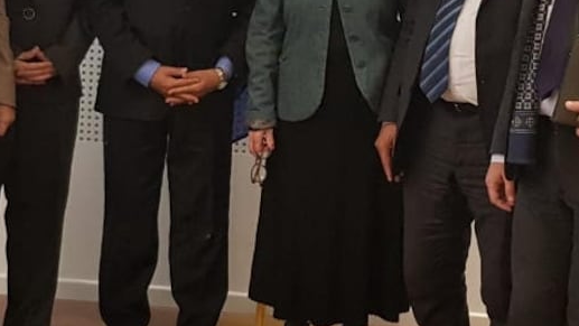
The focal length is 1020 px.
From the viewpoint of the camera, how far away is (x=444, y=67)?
2757 millimetres

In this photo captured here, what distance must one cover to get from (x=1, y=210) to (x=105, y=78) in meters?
1.01

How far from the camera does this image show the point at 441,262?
118 inches

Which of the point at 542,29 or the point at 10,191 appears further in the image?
the point at 10,191

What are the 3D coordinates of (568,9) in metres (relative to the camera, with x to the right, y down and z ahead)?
(0.63, -0.35, 2.35)

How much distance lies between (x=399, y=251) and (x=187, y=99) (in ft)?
2.64

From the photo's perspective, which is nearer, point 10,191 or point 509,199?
point 509,199

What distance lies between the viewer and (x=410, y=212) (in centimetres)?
300

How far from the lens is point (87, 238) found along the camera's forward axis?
13.0ft

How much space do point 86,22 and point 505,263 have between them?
4.71 ft

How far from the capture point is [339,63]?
9.88 feet

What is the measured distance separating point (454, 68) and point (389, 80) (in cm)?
25

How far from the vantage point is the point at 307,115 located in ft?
9.97

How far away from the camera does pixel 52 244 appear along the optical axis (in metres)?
3.25

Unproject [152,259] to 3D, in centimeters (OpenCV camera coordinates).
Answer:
(-45, 31, 334)

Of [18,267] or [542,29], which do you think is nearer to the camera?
[542,29]

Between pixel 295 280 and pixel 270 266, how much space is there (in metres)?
0.09

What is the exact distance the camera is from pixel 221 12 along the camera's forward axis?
315 centimetres

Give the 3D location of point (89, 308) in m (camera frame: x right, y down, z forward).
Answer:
(-0.77, 0.56, 3.90)

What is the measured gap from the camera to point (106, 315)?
3385mm

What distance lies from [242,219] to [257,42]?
104 cm
